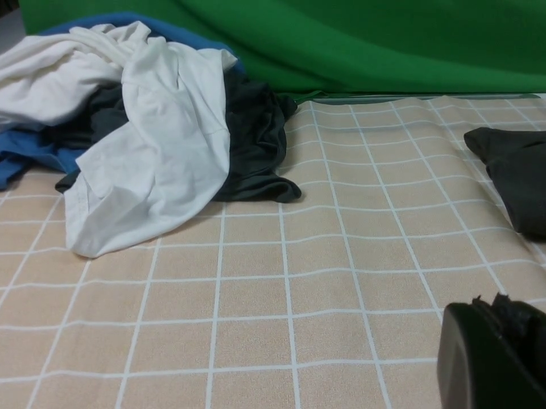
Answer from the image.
The depth of the point at (474,362) is 0.09 m.
In camera coordinates, the point at (125,387) has a depth of 0.29 m.
The point at (480,340) sits 0.09 m from the camera.
From the viewpoint of this photo, the point at (434,57) is 0.62 m away.
Relative to the camera, the point at (256,99) sits at a depth of 0.54 m.
Measured from the camera, the point at (352,197) is 0.44 m away.
